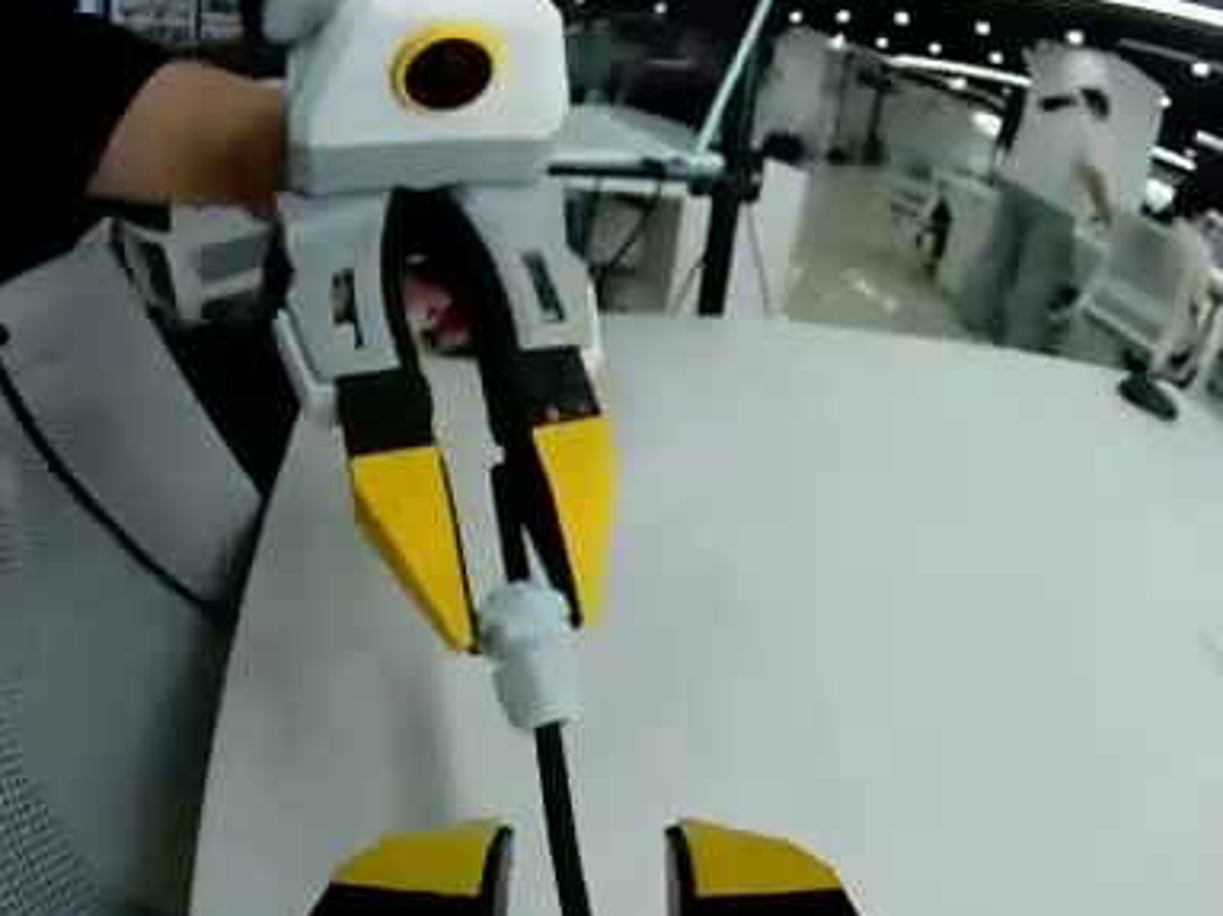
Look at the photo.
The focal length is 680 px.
To grasp the gland, what opening width is needed? No need to be exact.
The gland measures 2 cm across.
